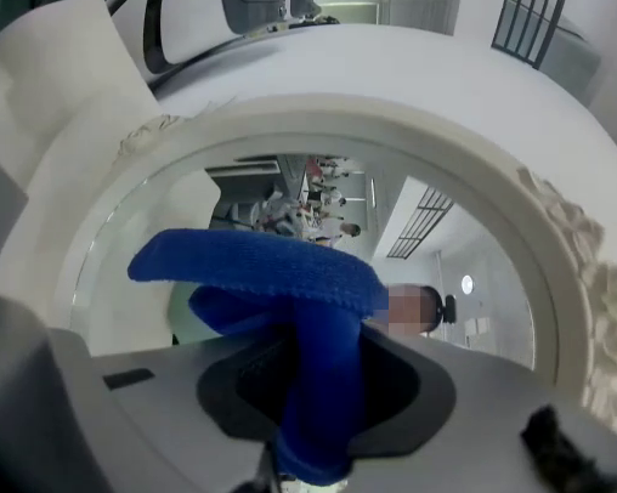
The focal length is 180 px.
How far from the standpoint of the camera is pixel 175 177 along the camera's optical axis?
24.6 cm

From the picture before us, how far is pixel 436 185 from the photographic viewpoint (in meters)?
0.166

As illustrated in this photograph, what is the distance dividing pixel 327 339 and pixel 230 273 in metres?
0.053

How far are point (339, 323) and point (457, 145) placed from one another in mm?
179

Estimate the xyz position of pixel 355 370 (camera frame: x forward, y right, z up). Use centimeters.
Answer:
(7.5, 2.0, -5.8)

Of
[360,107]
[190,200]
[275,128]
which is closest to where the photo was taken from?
[360,107]

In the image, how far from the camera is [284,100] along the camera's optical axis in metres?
0.185

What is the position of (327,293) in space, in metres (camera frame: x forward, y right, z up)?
(0.082, 0.008, -0.021)

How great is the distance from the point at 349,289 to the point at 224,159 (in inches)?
10.05

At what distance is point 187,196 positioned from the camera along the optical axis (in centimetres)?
61.3

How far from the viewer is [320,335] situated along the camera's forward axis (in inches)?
3.15

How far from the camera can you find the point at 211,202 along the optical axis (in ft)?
2.464

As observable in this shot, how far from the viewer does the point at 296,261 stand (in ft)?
0.284

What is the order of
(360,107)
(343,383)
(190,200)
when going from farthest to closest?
(190,200)
(360,107)
(343,383)

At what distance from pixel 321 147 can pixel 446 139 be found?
0.463ft

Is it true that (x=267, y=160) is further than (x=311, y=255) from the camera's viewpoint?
Yes

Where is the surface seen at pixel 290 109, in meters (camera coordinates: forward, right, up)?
(0.176, -0.023, 0.153)

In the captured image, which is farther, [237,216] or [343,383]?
[237,216]

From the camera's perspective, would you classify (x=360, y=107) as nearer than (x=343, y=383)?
No

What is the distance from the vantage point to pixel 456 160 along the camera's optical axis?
12.9cm

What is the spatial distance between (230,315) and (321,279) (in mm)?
55

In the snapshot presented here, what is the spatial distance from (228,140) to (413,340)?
0.280m

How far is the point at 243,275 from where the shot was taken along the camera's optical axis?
8.3 cm
